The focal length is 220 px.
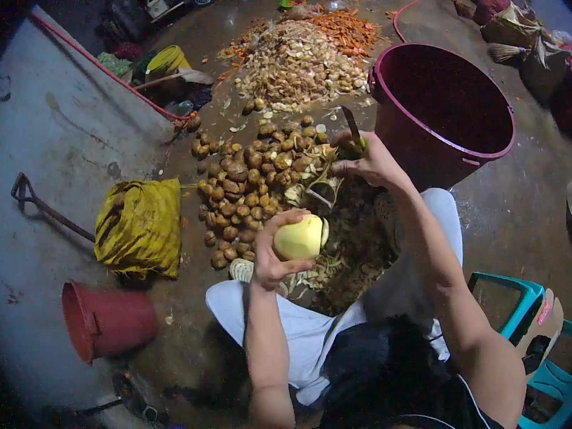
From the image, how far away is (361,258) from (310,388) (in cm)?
54.8

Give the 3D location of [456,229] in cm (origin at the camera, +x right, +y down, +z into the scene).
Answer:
(36.3, 3.4, 36.4)

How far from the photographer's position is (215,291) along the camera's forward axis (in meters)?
0.456

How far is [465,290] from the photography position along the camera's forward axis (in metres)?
0.245

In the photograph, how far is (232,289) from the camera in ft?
1.510

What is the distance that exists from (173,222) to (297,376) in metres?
0.857

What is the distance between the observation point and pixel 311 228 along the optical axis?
0.315m

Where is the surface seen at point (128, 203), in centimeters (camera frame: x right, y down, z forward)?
(-67.8, -4.6, 76.4)

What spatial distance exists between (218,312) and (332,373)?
0.954 feet

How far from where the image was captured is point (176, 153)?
4.092ft

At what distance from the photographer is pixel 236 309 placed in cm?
43.1

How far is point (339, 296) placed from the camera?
0.828m

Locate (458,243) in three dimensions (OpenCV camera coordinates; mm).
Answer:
(364, 63, 357)

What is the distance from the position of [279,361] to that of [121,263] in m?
0.856

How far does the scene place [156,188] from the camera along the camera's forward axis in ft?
3.072

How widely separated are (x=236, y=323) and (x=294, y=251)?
24.1 cm

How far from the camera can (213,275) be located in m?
1.017
